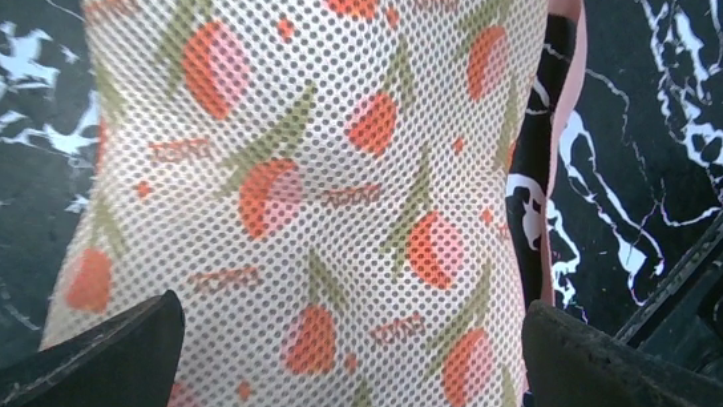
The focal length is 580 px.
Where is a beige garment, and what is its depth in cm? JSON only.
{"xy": [314, 45], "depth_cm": 18.4}
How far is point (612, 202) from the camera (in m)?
0.289
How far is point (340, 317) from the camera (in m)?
0.196
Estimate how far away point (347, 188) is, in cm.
19.5
